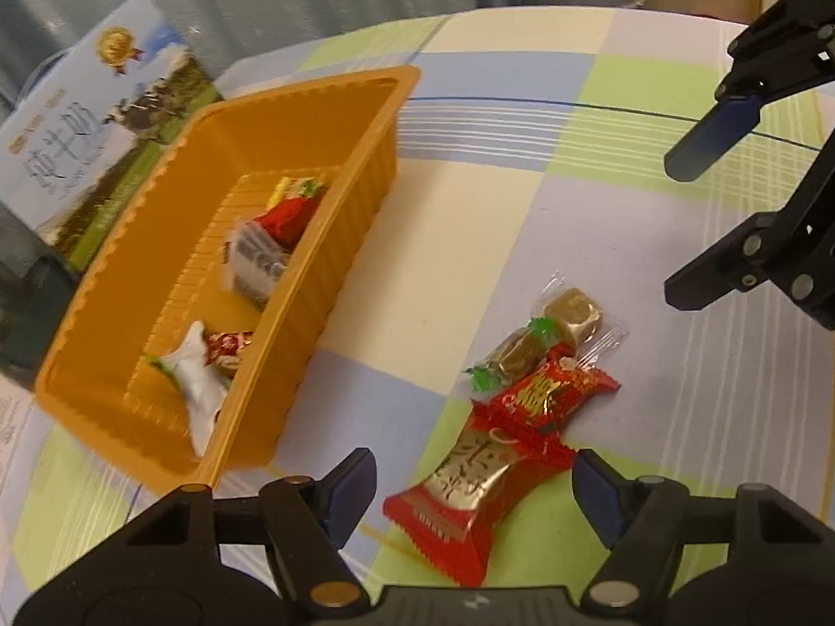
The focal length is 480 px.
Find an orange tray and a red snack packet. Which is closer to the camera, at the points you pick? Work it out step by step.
Orange tray: at (152, 279), depth: about 29.3 cm
Red snack packet: at (450, 512), depth: about 15.9 cm
Comparison: 15.9 < 29.3
Answer: red snack packet
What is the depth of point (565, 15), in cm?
36.2
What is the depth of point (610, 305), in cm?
21.5
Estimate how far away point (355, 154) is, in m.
0.22
